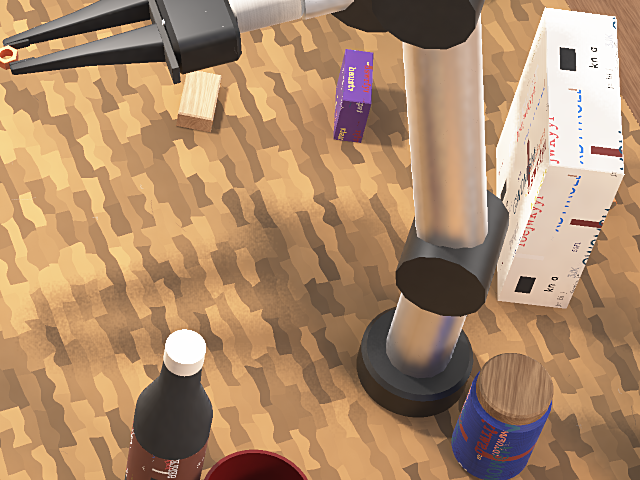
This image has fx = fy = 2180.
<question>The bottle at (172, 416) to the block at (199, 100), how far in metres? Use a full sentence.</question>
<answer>The actual distance between the bottle at (172, 416) and the block at (199, 100) is close to 0.45m.</answer>
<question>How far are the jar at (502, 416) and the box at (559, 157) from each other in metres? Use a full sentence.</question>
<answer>The real-world distance between the jar at (502, 416) and the box at (559, 157) is approximately 0.22m.</answer>
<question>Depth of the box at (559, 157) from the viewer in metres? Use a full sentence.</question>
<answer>The range from the camera to the box at (559, 157) is 1.80m.</answer>
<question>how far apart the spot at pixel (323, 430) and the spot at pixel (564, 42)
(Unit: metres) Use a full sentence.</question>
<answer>distance from the spot at pixel (323, 430) to the spot at pixel (564, 42) is roughly 0.39m</answer>
